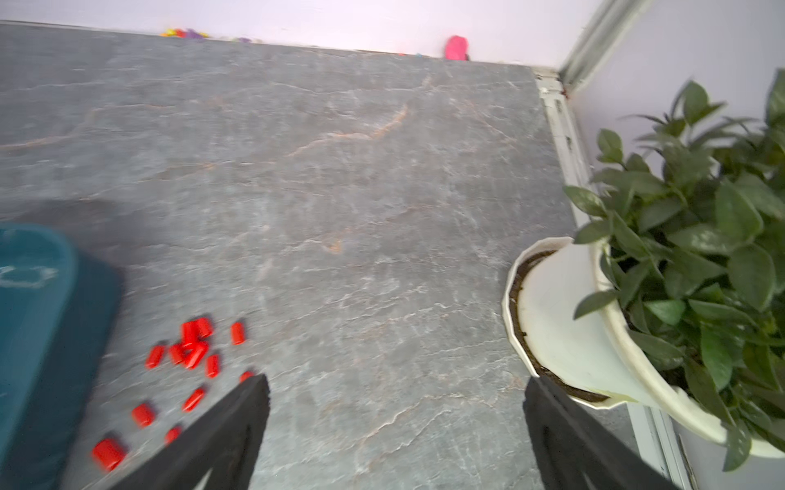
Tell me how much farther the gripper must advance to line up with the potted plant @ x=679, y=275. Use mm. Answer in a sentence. To be level with the potted plant @ x=679, y=275, the gripper must still advance 67 mm.
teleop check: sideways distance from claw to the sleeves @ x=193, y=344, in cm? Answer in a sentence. In the left-right direction, the sleeves @ x=193, y=344 is displaced from the claw by 19.0 cm to the left.
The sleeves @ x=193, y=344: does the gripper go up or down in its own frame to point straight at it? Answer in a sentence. For pointing at the sleeves @ x=193, y=344, the required vertical shift in the gripper's own frame is down.
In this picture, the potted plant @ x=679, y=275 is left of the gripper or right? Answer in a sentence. The side of the gripper that the potted plant @ x=679, y=275 is on is the right.
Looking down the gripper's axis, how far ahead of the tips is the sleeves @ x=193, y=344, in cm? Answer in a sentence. Depth-wise, along the approach, the sleeves @ x=193, y=344 lies in front of the fingers by 12.7 cm.
